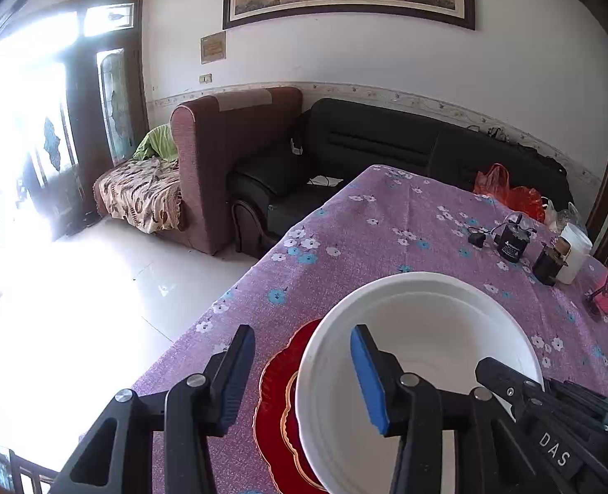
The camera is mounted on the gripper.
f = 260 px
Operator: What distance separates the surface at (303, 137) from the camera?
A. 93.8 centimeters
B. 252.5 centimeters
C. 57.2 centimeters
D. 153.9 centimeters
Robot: D
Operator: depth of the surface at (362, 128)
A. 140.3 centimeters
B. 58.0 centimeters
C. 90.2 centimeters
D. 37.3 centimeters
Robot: A
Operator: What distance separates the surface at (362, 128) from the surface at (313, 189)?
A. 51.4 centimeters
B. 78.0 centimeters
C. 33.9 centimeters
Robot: A
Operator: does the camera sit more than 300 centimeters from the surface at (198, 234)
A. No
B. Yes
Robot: A
